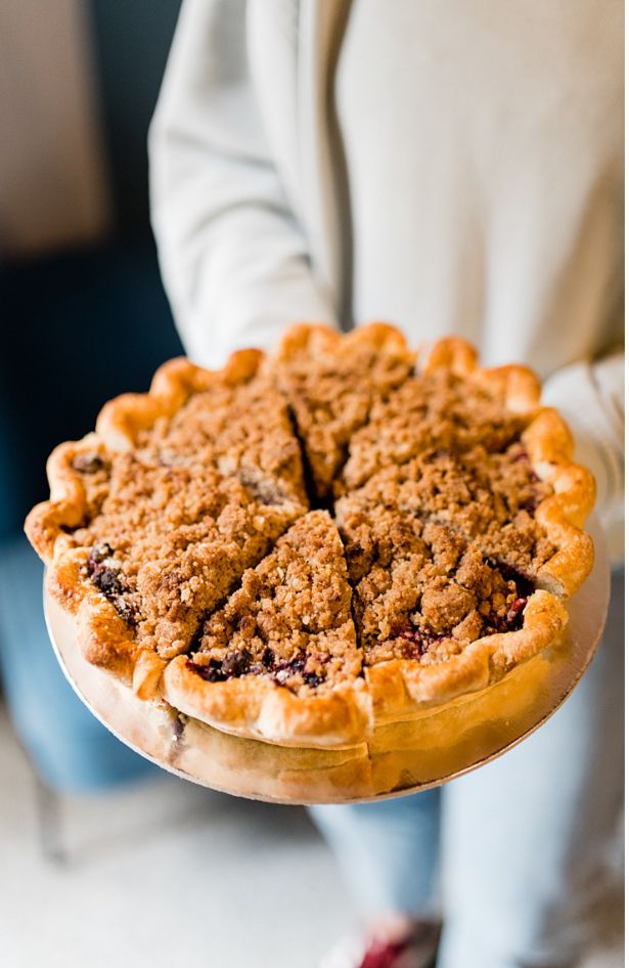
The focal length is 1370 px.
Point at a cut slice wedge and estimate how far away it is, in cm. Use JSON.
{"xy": [282, 650], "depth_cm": 56.5}
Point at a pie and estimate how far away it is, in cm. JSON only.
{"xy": [320, 532], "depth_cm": 60.3}
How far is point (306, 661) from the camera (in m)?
0.56
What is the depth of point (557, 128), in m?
0.69
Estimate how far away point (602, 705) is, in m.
0.78
